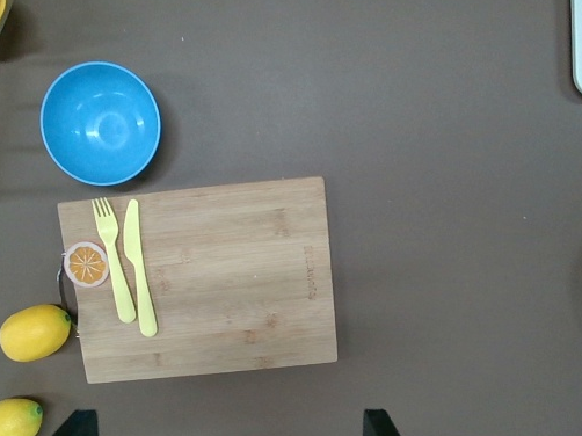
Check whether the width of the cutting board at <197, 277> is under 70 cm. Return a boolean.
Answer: True
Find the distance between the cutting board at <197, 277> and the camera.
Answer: 57 cm.
